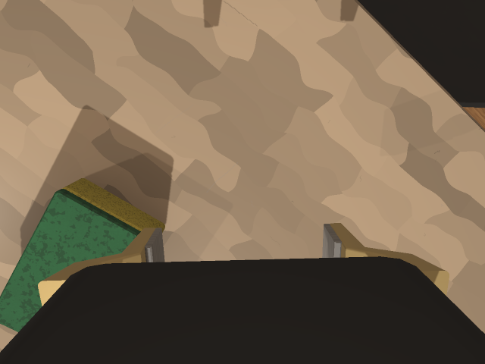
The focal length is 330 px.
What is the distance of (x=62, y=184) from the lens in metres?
0.209

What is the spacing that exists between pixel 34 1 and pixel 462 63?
806 mm

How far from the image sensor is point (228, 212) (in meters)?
0.216

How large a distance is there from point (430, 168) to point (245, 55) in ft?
0.446

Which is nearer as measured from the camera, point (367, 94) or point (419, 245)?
point (367, 94)

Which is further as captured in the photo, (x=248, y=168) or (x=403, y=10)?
(x=403, y=10)

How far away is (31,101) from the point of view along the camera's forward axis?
19.7 cm

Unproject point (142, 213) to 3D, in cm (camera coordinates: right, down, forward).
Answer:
(-6.3, 2.0, 21.0)

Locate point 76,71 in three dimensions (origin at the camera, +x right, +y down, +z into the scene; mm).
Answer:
(-97, -65, 193)

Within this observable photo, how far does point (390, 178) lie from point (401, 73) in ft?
0.212

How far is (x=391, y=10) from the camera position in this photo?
0.741 metres

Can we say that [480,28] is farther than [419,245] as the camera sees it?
Yes

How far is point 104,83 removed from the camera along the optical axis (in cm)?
19.5

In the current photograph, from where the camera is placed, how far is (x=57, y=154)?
0.205 metres

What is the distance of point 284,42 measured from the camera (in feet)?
0.630

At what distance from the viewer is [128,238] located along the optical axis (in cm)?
18.5

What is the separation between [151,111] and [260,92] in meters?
0.067
